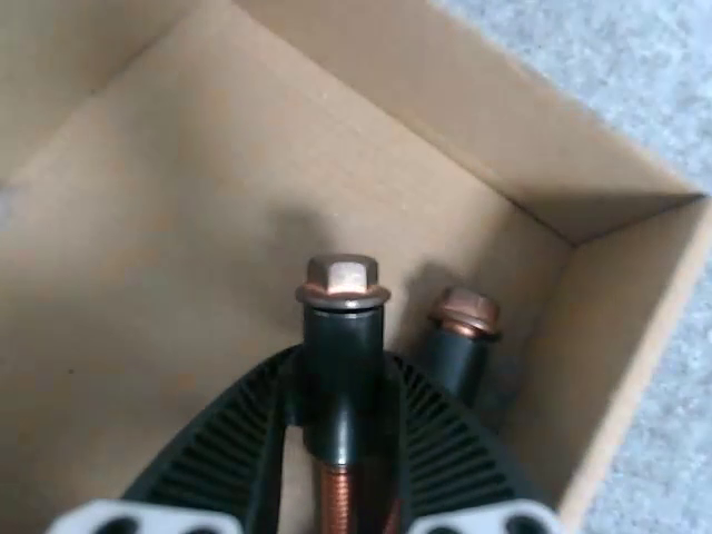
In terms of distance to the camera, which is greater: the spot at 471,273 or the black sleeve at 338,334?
The spot at 471,273.
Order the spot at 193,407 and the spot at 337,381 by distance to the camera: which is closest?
The spot at 337,381.
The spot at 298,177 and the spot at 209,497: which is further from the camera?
The spot at 298,177.
